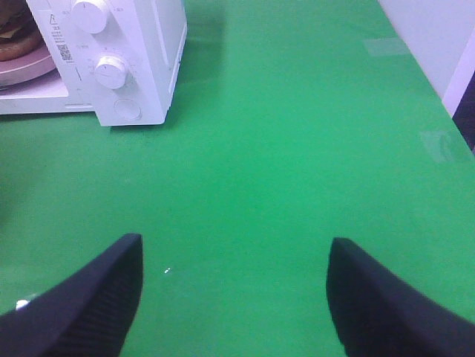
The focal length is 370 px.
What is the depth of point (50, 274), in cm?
39.3
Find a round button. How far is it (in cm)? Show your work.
Position in the image: (90, 14)
Endpoints: (72, 17), (108, 17)
Span in the image = 108 − 72 = 36 px
Actual span ≈ 3.8 cm
Depth = focal length × actual span / span in the image = 370 × 3.8 / 36 = 39.1 cm
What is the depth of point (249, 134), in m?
0.516
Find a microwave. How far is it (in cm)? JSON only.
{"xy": [105, 57], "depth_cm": 44.3}
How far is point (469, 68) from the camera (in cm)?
56.4
